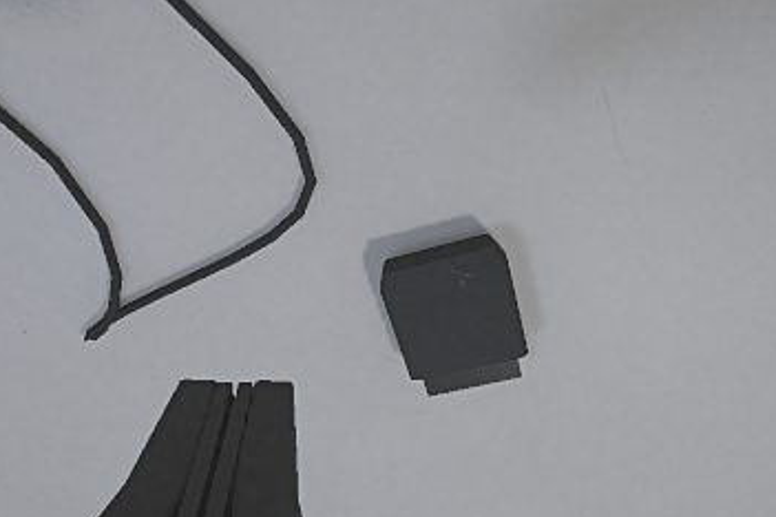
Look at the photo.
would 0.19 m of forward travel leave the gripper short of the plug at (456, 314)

No

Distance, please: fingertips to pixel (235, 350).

0.105 m

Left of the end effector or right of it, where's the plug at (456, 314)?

Right

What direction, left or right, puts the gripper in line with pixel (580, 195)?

Right

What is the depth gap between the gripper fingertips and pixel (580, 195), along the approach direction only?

0.085 m

